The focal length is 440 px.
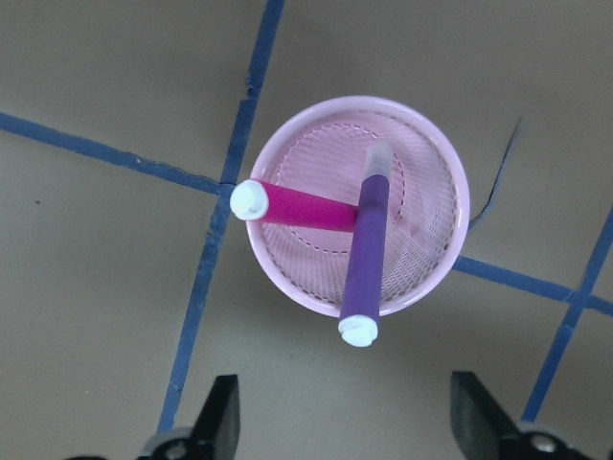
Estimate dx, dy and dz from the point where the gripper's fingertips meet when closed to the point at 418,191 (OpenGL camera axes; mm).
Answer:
(42, 78, -63)

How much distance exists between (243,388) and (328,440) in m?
0.069

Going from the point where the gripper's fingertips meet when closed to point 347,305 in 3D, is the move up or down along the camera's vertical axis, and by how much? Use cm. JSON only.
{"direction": "up", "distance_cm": 3.0}

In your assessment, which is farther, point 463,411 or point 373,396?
point 373,396

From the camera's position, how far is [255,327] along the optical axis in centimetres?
28.7

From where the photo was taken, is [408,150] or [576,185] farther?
[576,185]

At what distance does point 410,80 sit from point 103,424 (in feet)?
0.974

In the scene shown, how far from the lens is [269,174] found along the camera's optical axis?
182 millimetres

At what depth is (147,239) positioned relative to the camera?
0.274 m

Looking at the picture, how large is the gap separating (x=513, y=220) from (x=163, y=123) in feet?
0.726

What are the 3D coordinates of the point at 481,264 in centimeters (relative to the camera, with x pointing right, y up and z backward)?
(10.8, -2.3, -28.1)

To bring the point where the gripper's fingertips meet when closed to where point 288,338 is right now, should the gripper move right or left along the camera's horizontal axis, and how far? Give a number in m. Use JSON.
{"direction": "left", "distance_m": 0.026}

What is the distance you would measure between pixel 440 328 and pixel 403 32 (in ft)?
0.602

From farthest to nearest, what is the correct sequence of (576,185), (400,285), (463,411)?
(576,185), (400,285), (463,411)

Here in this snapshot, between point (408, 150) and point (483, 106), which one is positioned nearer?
point (408, 150)

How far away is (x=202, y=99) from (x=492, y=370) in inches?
9.99

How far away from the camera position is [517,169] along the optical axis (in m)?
0.270

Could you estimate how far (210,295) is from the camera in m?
0.282

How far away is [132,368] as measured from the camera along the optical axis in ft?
0.953

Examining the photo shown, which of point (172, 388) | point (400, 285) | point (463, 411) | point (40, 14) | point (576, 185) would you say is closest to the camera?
point (463, 411)

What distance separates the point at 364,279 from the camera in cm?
17.0

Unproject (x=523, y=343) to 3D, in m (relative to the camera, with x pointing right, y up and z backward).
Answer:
(0.140, -0.076, -0.292)

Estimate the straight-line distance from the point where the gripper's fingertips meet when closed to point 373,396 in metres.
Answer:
0.150

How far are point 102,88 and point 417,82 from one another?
182 millimetres

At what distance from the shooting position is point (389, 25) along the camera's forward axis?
0.252 m

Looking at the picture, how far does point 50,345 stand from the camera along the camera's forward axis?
28.6 centimetres

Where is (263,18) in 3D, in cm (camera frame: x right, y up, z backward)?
(-2.6, 11.9, -25.0)
